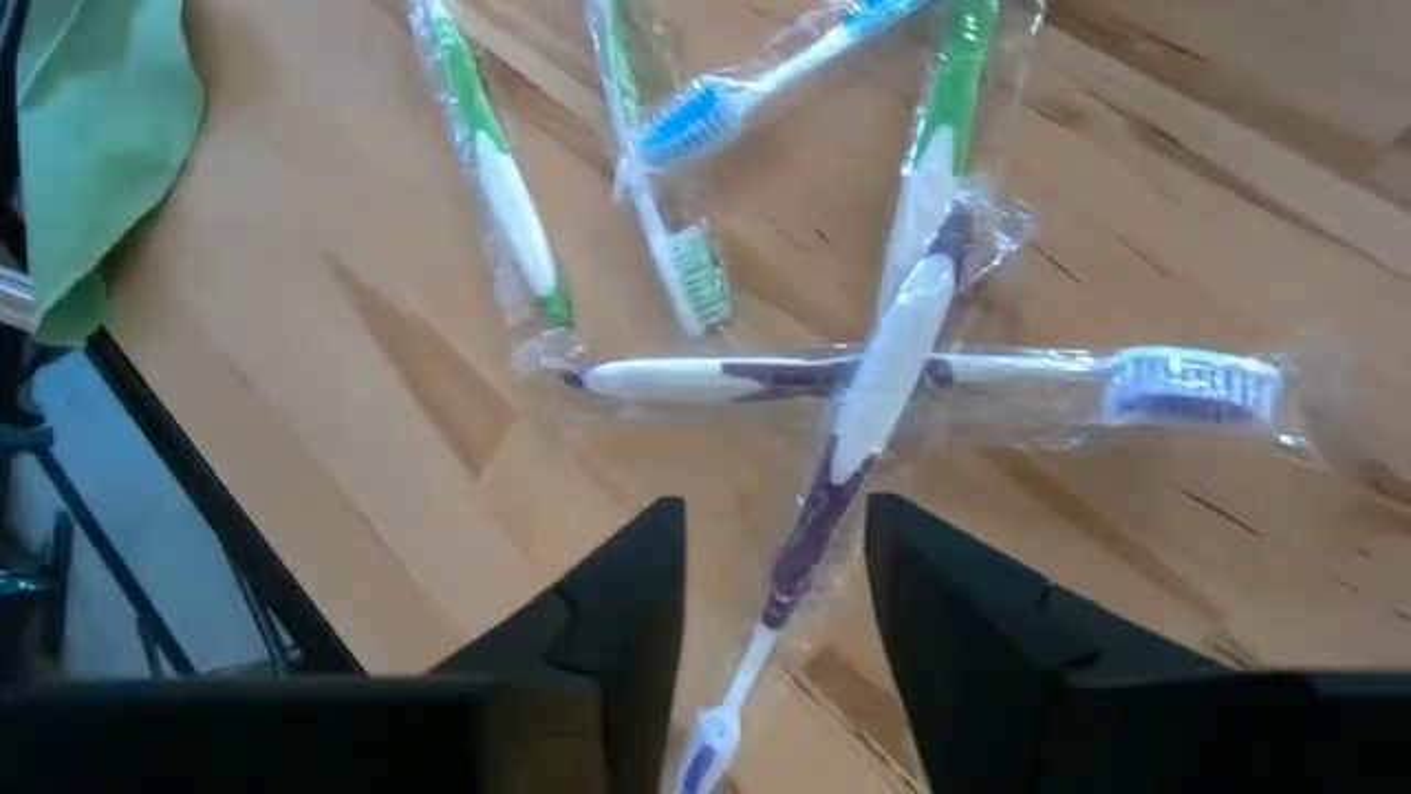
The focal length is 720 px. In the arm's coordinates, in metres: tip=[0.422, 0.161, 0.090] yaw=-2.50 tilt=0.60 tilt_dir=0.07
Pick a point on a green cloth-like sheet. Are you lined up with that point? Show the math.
Green cloth-like sheet: at (100, 133)
Spot straight below the gripper: (930, 453)
Offset right in the picture ≈ -0.379 m
Offset up in the picture ≈ 0.132 m
Picture right, in the arm's axes = (cos(yaw), sin(yaw)) = (cos(-2.50), sin(-2.50)) = (-0.801, -0.598)
Picture up, in the arm's axes = (-sin(yaw), cos(yaw)) = (0.598, -0.801)
Move = offset right · picture right + offset up · picture up = -0.379 · (-0.801, -0.598) + 0.132 · (0.598, -0.801) = (0.383, 0.121) m
New position = tip + move = (0.422, 0.161) + (0.383, 0.121) = (0.805, 0.282) m
Distance to move = √(0.383² + 0.121²) = 0.402 m
Lined up (within 0.02 m)? 0.402 ≥ 0.02, so no
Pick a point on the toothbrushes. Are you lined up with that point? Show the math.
Toothbrushes: at (885, 378)
Spot straight below the gripper: (930, 453)
Offset right in the picture ≈ -0.006 m
Offset up in the picture ≈ 0.020 m
Picture right, in the arm's axes = (cos(yaw), sin(yaw)) = (cos(-2.50), sin(-2.50)) = (-0.801, -0.598)
Picture up, in the arm's axes = (-sin(yaw), cos(yaw)) = (0.598, -0.801)
Move = offset right · picture right + offset up · picture up = -0.006 · (-0.801, -0.598) + 0.020 · (0.598, -0.801) = (0.017, -0.012) m
New position = tip + move = (0.422, 0.161) + (0.017, -0.012) = (0.439, 0.149) m
Distance to move = √(0.017² + (-0.012)²) = 0.021 m
Lined up (within 0.02 m)? 0.021 ≥ 0.02, so no
